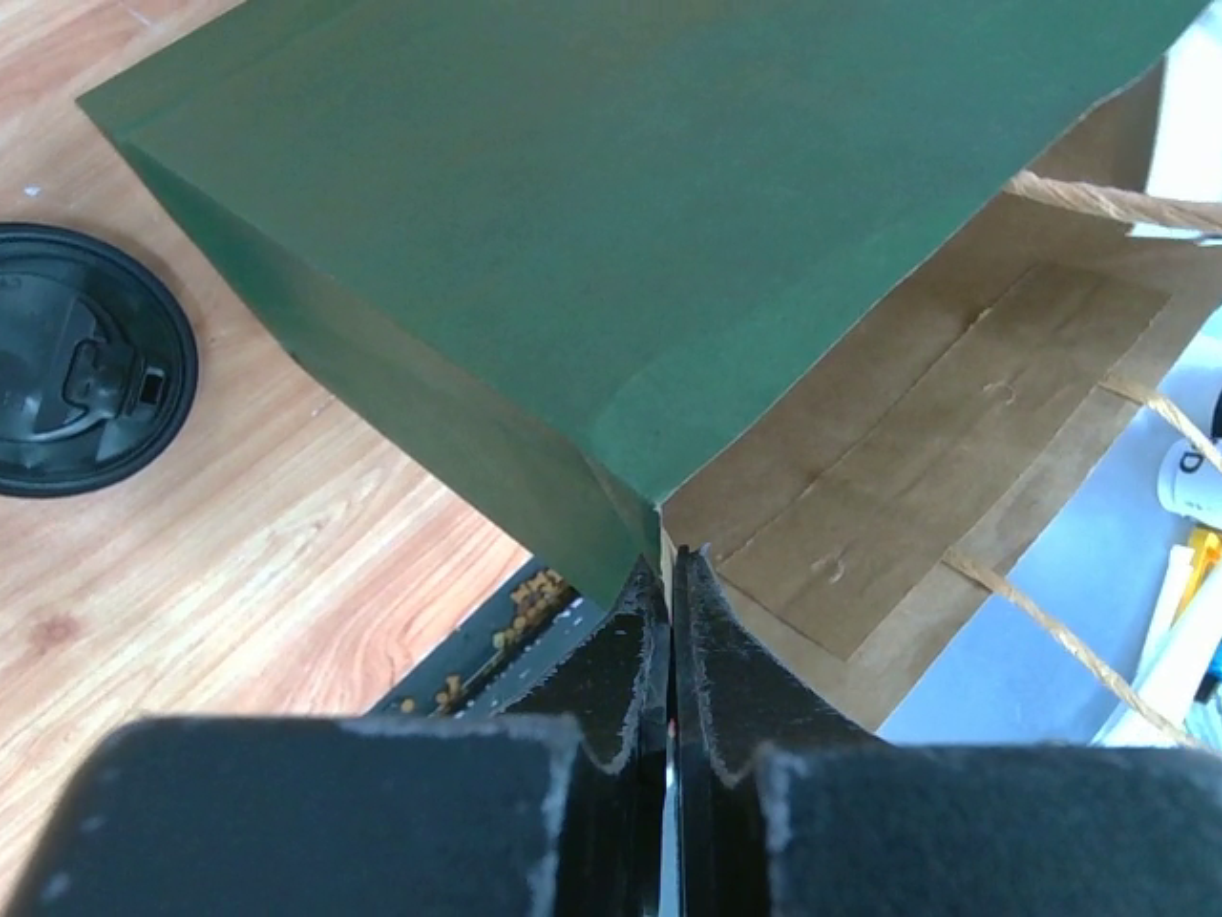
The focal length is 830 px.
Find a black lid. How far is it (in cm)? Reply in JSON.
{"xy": [27, 358], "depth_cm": 28.3}
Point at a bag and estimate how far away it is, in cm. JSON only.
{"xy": [568, 214], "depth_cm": 14.5}
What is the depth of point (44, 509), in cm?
30.3
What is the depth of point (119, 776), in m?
0.03
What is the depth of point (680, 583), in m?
0.12
